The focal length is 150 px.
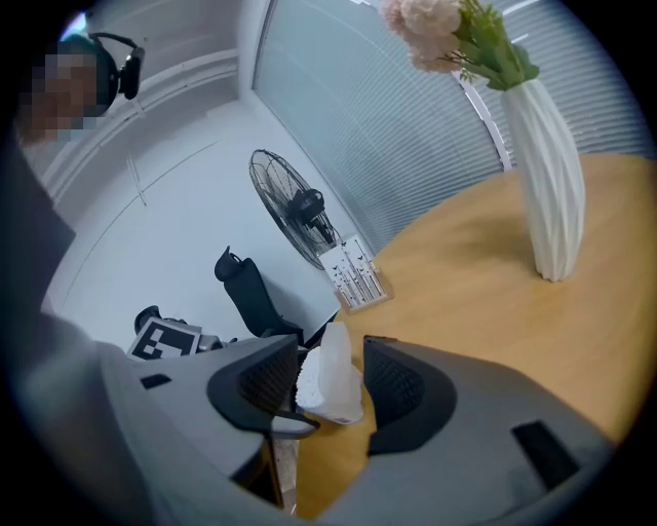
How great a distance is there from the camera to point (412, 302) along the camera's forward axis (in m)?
0.235

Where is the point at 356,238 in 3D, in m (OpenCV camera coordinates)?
(0.050, -0.036, 0.280)

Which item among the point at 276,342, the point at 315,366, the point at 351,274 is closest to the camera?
the point at 276,342

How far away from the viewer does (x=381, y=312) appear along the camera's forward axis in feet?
0.855

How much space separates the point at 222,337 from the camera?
3.497ft

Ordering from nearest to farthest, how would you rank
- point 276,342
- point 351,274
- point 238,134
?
point 276,342
point 351,274
point 238,134

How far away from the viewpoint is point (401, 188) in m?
0.792

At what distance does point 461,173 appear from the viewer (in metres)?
0.500

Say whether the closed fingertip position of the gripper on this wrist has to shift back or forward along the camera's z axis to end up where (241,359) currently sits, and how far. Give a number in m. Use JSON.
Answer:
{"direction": "back", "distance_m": 0.052}

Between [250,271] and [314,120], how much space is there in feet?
3.632

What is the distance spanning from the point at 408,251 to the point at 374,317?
213 mm

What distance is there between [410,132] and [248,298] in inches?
51.84

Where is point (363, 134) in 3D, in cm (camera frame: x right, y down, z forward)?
(19.2, -69.7, 72.0)

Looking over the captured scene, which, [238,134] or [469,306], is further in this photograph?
[238,134]

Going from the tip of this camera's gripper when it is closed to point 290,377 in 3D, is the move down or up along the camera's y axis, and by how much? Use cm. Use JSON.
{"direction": "down", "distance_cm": 1.9}

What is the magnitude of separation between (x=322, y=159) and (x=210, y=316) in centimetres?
155.9

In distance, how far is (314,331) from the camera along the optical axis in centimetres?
140.0

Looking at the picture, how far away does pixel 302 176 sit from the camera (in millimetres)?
1189

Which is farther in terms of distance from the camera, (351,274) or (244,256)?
(244,256)

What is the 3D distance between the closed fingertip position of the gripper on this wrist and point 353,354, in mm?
156

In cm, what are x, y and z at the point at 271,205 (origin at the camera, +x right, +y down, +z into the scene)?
(-40.5, -36.5, 101.0)

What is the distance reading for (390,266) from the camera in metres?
0.373

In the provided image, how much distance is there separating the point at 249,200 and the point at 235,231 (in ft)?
0.936

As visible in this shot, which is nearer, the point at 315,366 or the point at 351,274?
the point at 315,366

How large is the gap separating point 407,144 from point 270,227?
1121 millimetres

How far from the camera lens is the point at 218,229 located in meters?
1.083

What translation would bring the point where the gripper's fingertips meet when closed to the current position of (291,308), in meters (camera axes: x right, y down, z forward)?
(-0.337, 0.397, 1.213)
